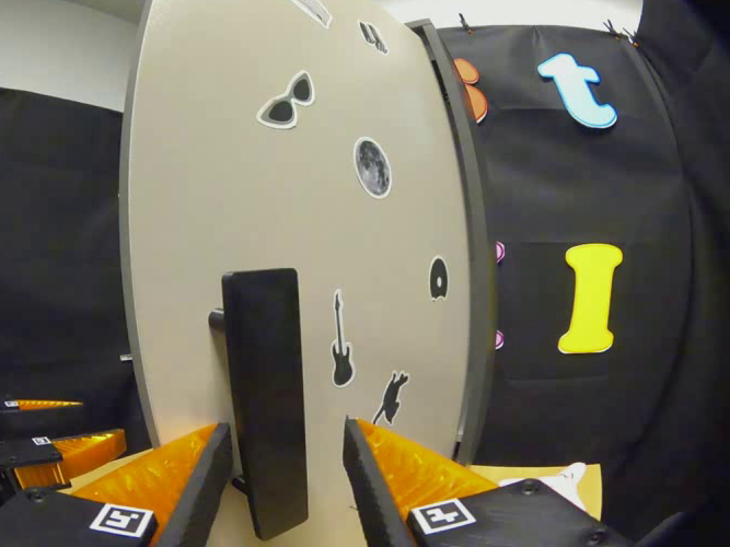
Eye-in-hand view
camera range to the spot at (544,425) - 76.9 cm
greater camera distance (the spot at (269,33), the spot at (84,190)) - The spot at (84,190)
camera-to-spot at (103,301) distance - 57.5 cm
